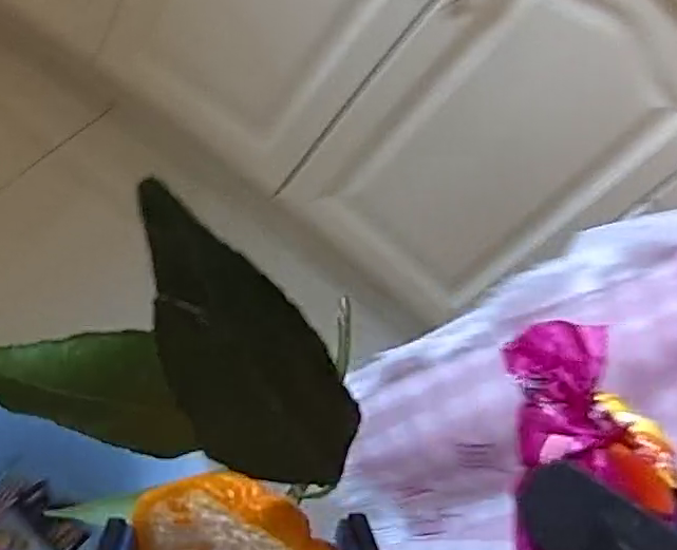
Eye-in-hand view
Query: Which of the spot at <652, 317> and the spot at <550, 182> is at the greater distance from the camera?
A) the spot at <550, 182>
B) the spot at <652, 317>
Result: A
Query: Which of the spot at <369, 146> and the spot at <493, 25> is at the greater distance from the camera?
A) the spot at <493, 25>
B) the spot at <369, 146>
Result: B
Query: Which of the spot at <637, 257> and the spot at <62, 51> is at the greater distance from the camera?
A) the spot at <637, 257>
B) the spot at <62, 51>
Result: B
